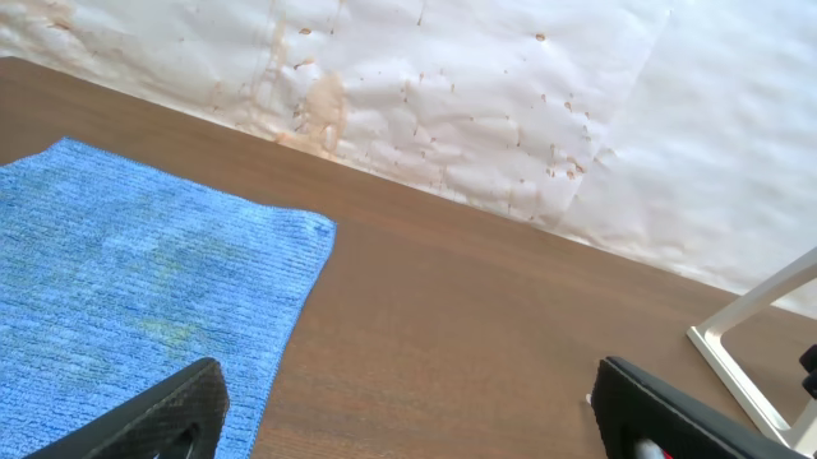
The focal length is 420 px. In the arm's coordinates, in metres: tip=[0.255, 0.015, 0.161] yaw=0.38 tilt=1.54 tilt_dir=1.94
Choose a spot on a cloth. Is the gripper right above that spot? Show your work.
Cloth: at (128, 293)
Going straight down, the gripper lands: below the image
Offset right in the image ≈ -0.161 m
Offset up in the image ≈ 0.157 m
Image right, in the arm's axes = (cos(yaw), sin(yaw)) = (cos(0.38), sin(0.38)) = (0.929, 0.371)
Image up, in the arm's axes = (-sin(yaw), cos(yaw)) = (-0.371, 0.929)
Move = offset right * image right + offset up * image up = -0.161 * (0.929, 0.371) + 0.157 * (-0.371, 0.929) = (-0.208, 0.086) m
New position = tip + move = (0.255, 0.015) + (-0.208, 0.086) = (0.047, 0.101) m
Distance to move = sqrt((-0.208)^2 + 0.086^2) = 0.225 m
Lined up (within 0.02 m)? 0.225 >= 0.02, so no
